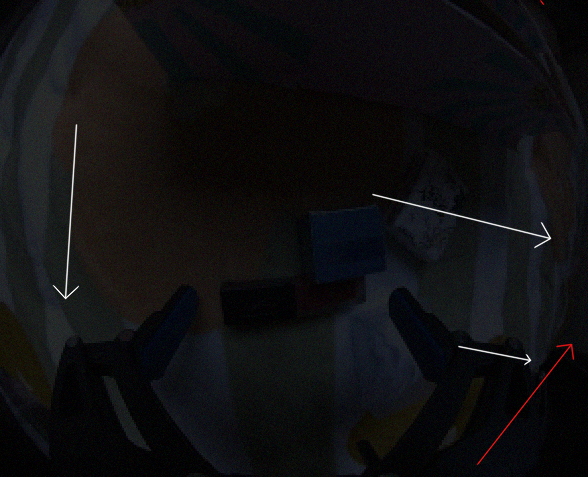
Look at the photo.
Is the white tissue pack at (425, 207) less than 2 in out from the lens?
no

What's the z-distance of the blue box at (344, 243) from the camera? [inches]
4.1

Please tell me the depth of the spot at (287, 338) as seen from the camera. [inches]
5.0

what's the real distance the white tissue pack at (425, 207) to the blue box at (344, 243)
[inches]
2.5

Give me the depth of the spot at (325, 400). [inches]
5.4

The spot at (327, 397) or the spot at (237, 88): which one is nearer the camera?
spot at (237, 88)

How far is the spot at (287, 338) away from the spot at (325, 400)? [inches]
2.7

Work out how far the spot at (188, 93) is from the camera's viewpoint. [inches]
4.1

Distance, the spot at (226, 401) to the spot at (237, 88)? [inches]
8.0

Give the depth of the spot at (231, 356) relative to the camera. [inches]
4.8

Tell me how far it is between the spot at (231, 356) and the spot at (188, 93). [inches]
6.4

